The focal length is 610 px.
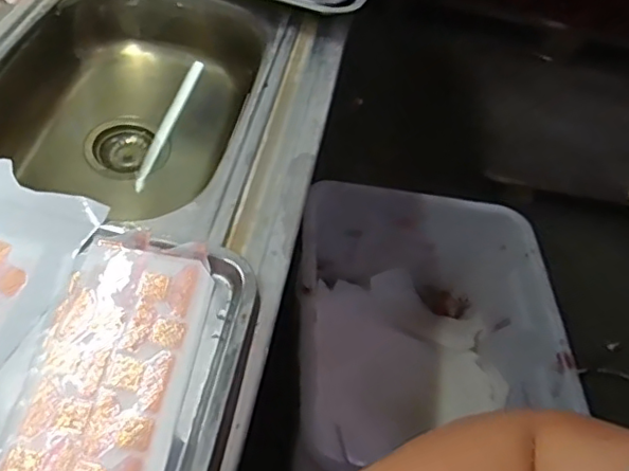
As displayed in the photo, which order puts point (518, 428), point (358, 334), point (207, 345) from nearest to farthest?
1. point (518, 428)
2. point (207, 345)
3. point (358, 334)

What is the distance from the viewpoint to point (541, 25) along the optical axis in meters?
2.025

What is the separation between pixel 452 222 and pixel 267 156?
2.358 ft

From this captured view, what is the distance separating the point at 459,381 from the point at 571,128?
881 mm

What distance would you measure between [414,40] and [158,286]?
63.23 inches

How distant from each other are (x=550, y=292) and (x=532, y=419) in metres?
0.885

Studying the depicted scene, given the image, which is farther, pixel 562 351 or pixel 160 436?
pixel 562 351

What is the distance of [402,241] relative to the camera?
129.9 cm

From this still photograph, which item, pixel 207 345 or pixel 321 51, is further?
pixel 321 51

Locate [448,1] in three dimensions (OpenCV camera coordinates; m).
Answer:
(0.401, -0.745, 2.071)

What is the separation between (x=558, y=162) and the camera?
1789mm

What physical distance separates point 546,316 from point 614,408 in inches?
12.99

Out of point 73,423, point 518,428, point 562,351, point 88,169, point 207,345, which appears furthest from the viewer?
point 562,351

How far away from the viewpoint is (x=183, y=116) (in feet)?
2.572

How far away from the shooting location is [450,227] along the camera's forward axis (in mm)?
1268

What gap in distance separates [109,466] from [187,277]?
0.529 ft

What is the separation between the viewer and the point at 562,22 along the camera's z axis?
200.5cm

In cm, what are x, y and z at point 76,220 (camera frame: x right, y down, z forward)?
(-20.7, -1.3, 50.2)

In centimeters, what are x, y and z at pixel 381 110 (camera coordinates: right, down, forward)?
(18.2, -37.4, 190.9)

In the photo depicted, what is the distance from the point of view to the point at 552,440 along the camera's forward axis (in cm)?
32.9

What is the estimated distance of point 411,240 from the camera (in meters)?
1.296

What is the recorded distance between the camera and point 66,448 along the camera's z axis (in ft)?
1.293

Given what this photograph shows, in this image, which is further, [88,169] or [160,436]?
[88,169]
